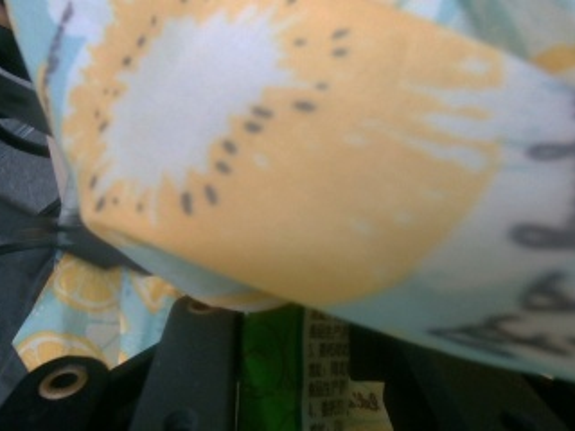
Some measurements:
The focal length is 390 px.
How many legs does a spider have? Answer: A spider has eight legs.
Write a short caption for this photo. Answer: Fruit-patterned cloth hangs close to the camera above a dark gripper.
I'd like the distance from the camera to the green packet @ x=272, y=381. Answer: ~7.2 cm
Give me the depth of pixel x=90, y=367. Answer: ~6.1 cm
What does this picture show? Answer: It shows a close-up of fabric printed with yellow fruit slices, with dark gripper parts and a green packet with printed text below it.
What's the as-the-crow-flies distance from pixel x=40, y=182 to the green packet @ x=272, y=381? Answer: ~155.9 cm
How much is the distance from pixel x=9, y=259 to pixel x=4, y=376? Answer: ~9.2 cm
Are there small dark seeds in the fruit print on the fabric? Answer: Yes, there are.
